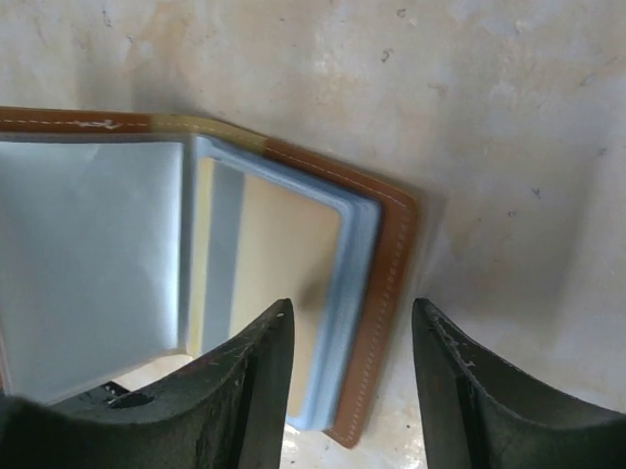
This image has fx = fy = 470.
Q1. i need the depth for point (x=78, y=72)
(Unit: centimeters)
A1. 19.4 centimeters.

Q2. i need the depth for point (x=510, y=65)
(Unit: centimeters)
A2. 11.3 centimeters.

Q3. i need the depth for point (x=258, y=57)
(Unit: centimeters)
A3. 15.0 centimeters.

